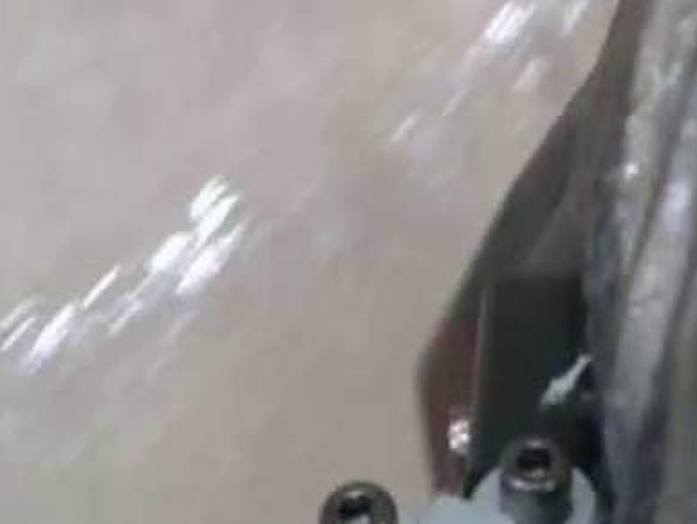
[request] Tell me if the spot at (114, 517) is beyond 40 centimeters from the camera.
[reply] No.
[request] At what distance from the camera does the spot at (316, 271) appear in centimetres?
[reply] 36 centimeters.
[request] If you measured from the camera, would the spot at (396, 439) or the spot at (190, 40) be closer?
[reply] The spot at (396, 439).
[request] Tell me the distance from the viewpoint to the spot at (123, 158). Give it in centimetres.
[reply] 38 centimeters.
